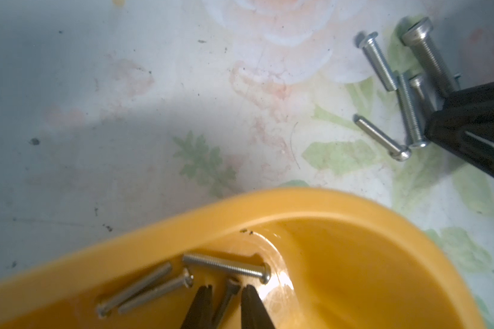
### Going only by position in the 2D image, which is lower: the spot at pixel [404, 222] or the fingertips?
The fingertips are lower in the 2D image.

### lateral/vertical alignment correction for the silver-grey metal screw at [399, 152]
Go 9.9 cm right and 4.6 cm up.

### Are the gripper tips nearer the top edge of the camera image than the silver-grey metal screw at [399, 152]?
No.

